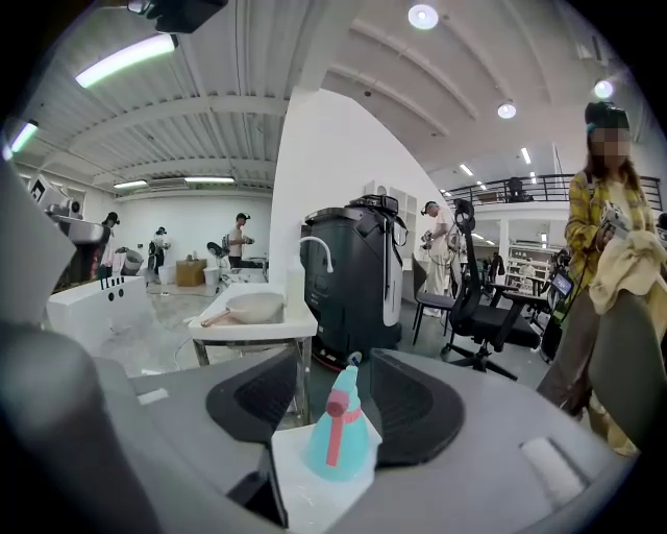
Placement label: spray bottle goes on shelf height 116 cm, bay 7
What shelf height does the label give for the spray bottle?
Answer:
The label gives a shelf height of 116 cm.
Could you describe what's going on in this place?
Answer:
This is a large, bright indoor space with white walls and a high ceiling, where several people in caps are standing around. A teal bottle with a pinkish-red nozzle is between the dark gripper jaws up front, with a white basin and a big black machine behind it. On the right, a person in a yellow plaid shirt stands near some chairs, and there is a railed upper level in the background.
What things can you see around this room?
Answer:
I can see a teal spray bottle, a white basin with a faucet, a big black machine, chairs, a cardboard box, ceiling lights and several people.
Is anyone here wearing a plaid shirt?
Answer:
Yes, the person on the right is wearing a yellow plaid shirt.
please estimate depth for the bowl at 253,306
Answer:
0.698 metres
